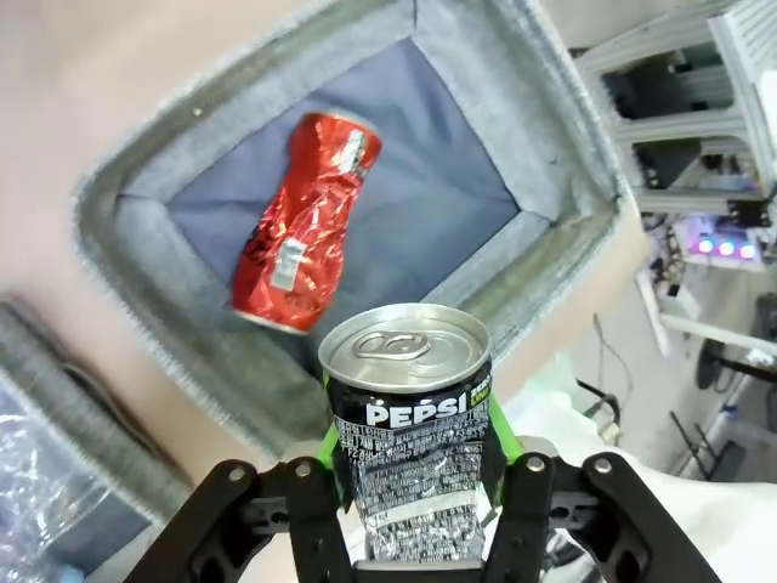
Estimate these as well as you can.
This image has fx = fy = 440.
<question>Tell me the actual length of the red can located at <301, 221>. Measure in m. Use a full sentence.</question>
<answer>The estimated length of the red can located at <301, 221> is 0.120 metres.</answer>
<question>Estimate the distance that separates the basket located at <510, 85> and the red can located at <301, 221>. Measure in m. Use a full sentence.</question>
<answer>The distance from the basket located at <510, 85> to the red can located at <301, 221> is 0.188 metres.</answer>
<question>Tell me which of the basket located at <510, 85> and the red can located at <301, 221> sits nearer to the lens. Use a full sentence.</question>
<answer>Between the basket located at <510, 85> and the red can located at <301, 221>, the one that comes first in depth is the red can.</answer>
